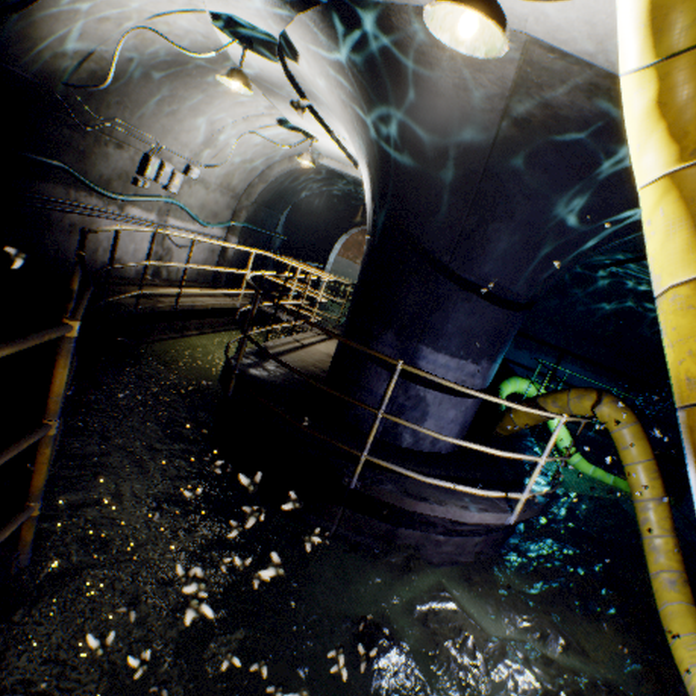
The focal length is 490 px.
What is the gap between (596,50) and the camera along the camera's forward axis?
3322 millimetres

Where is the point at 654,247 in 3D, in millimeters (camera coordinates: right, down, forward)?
(1308, -419, 2031)

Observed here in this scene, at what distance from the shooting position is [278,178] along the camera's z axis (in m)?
13.3

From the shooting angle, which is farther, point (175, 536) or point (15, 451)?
point (175, 536)

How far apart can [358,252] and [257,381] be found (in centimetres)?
2770

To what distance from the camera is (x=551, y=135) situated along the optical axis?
4.33 metres

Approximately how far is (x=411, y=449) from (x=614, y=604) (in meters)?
3.05

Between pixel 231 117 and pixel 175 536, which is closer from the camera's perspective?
pixel 175 536

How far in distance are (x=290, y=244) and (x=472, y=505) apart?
1471 centimetres

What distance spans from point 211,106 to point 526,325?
30.2 feet

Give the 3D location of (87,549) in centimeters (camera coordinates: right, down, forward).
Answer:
(-213, 167, 399)

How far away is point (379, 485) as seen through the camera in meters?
4.65

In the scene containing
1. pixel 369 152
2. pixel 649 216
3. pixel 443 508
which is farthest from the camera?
pixel 369 152

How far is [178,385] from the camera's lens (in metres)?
8.11

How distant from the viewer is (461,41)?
9.61 feet

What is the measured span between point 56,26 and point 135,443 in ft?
14.7

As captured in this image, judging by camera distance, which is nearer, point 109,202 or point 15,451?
point 15,451

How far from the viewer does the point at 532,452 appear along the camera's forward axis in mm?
7935

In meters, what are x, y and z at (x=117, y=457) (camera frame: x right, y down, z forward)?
(-2.53, 1.24, 5.48)

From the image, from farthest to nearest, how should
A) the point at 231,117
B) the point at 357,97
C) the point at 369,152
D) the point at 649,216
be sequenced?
the point at 231,117
the point at 369,152
the point at 357,97
the point at 649,216

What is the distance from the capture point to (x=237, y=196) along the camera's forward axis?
12.5 metres

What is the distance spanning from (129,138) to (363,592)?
7.86 meters

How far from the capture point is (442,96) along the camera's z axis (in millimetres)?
4527
